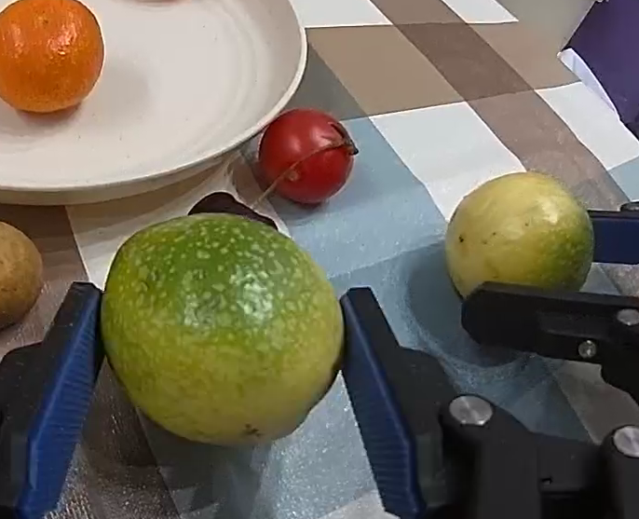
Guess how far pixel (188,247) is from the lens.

Around 9.9 centimetres.

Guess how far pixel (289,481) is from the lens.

Around 17.5 centimetres.

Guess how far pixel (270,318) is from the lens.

Around 9.6 centimetres.

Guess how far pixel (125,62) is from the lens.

Around 25.3 centimetres.

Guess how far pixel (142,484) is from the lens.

Around 15.8 centimetres.

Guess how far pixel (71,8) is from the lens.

Around 19.7 centimetres.

